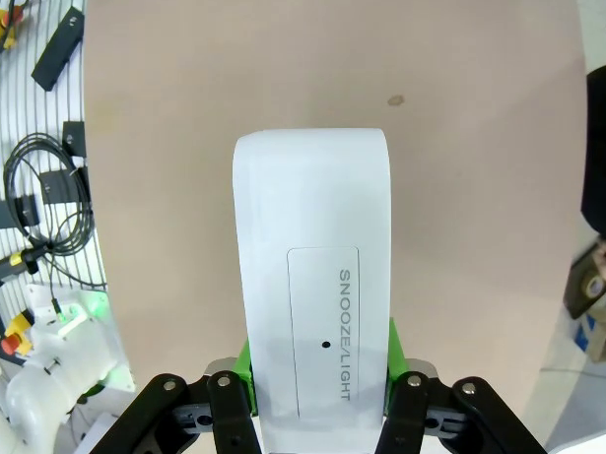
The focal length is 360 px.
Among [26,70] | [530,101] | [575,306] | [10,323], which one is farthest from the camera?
[575,306]

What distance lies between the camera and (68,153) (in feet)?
1.675

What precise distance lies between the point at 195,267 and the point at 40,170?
41.6 cm

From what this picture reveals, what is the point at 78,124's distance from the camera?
49.8 cm

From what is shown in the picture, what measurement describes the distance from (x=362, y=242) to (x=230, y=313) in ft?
1.135

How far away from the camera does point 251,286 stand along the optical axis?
0.104 metres

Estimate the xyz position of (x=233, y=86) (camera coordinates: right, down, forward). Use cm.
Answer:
(-7.1, -14.4, 34.3)

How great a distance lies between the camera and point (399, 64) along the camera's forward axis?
1.058 ft

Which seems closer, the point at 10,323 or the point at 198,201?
the point at 198,201

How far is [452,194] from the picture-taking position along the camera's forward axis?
35.3 centimetres

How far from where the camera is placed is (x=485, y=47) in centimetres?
30.7

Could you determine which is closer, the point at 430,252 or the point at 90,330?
the point at 430,252

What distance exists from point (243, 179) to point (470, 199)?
1.048ft

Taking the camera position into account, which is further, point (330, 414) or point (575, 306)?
point (575, 306)

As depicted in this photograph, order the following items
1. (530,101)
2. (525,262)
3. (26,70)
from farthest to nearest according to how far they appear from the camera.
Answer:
(26,70) → (525,262) → (530,101)

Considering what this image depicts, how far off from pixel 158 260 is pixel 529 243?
439 millimetres

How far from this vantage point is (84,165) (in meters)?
0.522

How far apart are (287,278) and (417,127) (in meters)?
0.288

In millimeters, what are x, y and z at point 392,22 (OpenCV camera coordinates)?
(89, -205, 310)

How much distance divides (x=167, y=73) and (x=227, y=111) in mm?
84

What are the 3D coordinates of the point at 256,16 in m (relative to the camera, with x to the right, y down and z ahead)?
(-0.047, -0.215, 0.320)

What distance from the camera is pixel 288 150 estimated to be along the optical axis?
0.322 feet

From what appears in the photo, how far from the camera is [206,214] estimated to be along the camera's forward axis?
1.257ft
